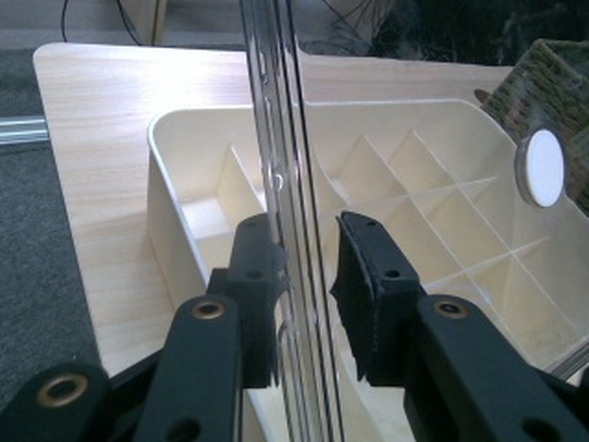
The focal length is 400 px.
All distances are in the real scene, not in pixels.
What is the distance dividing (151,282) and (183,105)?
0.168m

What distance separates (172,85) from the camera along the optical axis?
0.342 metres

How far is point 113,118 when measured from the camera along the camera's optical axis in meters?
0.294

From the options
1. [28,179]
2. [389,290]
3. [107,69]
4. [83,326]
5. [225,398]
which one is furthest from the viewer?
[28,179]

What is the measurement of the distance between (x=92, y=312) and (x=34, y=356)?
68.5 cm

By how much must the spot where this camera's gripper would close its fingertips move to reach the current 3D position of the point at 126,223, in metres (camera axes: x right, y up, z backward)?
(-0.109, 0.006, -0.133)

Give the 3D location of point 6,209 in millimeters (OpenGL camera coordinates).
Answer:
(-663, 27, -871)

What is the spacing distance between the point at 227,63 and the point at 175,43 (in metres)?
1.211

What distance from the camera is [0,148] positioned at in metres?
0.952

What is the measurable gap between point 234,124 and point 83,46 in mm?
193

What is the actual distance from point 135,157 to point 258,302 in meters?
0.238

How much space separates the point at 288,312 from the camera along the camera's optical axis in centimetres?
9.0

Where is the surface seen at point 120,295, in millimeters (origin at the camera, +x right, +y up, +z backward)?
(-98, -42, -219)

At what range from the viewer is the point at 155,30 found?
136.8 centimetres

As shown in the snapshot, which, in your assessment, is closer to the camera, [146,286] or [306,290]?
[306,290]

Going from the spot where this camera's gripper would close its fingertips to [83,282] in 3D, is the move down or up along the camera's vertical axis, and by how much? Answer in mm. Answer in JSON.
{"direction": "down", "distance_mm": 27}

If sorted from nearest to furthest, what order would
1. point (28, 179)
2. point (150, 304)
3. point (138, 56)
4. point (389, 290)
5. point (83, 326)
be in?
point (389, 290) → point (150, 304) → point (138, 56) → point (83, 326) → point (28, 179)

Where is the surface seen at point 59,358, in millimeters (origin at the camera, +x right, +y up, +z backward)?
(-458, -268, -745)

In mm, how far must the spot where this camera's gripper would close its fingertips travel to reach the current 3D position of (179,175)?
159

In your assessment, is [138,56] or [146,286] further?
[138,56]

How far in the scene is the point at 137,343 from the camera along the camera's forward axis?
20.8cm

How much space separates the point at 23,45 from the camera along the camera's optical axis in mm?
1183

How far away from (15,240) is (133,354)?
83.1 cm

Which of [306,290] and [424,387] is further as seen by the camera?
[306,290]

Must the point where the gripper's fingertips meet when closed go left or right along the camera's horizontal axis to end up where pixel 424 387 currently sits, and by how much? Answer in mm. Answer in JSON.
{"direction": "right", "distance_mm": 19}

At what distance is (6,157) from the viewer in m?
0.943

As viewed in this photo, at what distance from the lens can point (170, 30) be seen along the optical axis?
146.5cm
